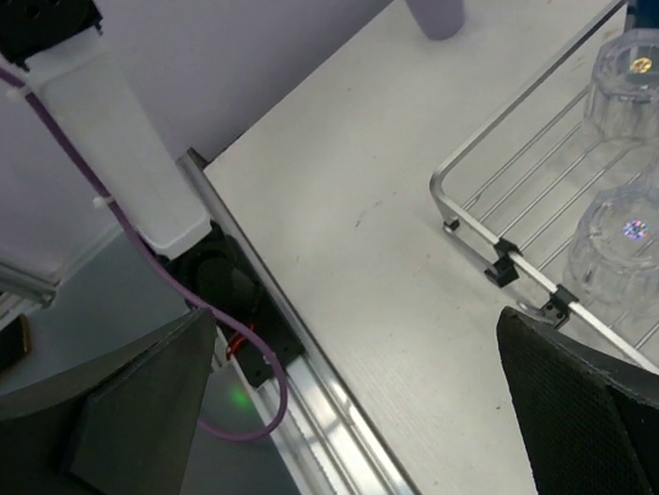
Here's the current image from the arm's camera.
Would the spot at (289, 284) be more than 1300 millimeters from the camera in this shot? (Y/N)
N

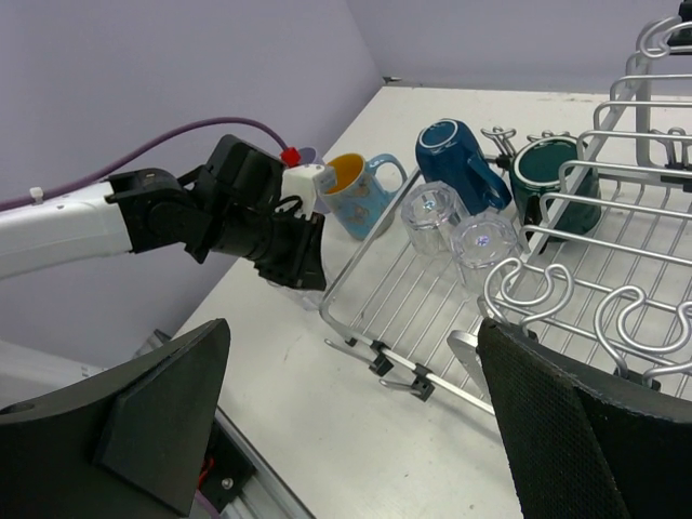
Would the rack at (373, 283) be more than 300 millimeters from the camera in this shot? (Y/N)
Y

